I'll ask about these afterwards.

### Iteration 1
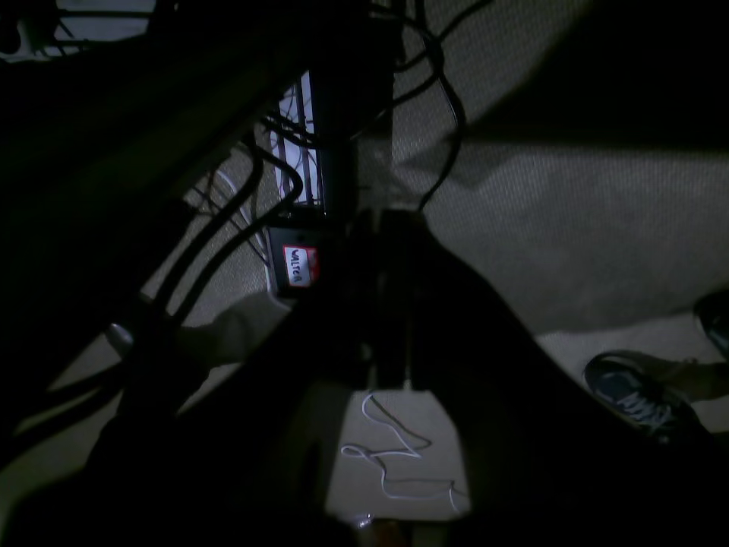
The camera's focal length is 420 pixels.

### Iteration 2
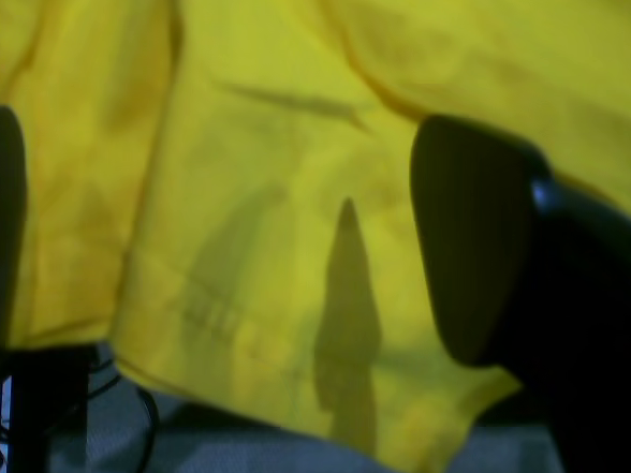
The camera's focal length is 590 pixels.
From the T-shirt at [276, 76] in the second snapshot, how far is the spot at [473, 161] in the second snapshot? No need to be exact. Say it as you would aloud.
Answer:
two inches
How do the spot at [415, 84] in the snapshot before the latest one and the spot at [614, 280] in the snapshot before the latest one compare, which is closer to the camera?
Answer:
the spot at [415, 84] in the snapshot before the latest one
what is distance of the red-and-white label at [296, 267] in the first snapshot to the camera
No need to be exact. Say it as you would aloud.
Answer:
twenty-five inches
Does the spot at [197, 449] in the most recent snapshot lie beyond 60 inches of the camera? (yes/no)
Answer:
no
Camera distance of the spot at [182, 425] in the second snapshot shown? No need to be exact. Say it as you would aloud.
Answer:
thirty-three inches
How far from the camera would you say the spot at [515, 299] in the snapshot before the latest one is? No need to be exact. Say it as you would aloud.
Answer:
twenty-nine inches
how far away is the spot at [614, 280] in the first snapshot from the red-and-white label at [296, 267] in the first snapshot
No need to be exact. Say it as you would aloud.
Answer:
twenty-one inches
